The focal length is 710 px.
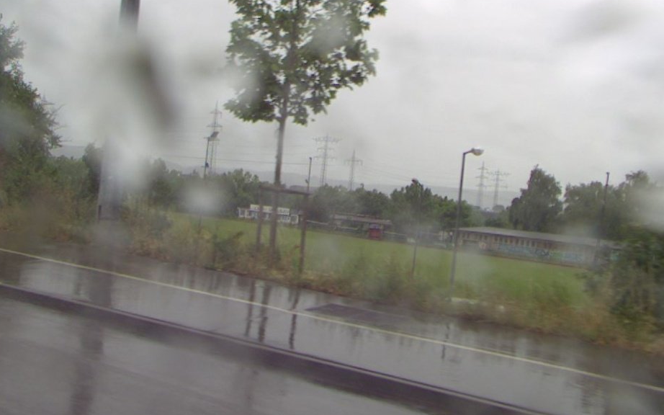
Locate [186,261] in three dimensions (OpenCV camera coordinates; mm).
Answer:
(-2672, 940, 12822)

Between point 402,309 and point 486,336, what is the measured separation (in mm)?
1284

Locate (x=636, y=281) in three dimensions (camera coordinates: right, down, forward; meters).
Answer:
(4.29, 1.00, 10.36)

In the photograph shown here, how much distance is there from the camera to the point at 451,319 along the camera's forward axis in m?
10.6

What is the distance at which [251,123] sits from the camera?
12.6m

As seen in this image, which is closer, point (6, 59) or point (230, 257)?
point (230, 257)

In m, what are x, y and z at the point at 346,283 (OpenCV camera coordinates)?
(0.23, 1.20, 11.72)

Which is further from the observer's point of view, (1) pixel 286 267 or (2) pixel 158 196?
(2) pixel 158 196

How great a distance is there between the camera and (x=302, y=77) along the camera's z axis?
1261 cm

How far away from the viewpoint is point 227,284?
12.8 m

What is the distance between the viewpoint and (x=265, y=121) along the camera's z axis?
1300cm

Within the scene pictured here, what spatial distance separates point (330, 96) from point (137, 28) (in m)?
4.56

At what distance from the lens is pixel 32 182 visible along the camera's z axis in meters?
16.4

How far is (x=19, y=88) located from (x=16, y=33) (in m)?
2.71

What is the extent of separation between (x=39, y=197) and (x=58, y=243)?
3.39 metres

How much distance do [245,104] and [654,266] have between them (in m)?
7.35

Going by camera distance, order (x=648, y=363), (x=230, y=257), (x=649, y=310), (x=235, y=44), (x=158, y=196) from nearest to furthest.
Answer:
1. (x=648, y=363)
2. (x=649, y=310)
3. (x=235, y=44)
4. (x=230, y=257)
5. (x=158, y=196)

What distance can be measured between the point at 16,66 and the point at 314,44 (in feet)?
63.1

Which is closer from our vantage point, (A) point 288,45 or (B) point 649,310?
(B) point 649,310

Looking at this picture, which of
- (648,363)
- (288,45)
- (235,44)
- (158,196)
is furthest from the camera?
(158,196)

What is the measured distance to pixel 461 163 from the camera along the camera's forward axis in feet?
69.6

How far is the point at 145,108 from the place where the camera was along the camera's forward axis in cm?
1489

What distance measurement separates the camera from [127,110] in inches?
580
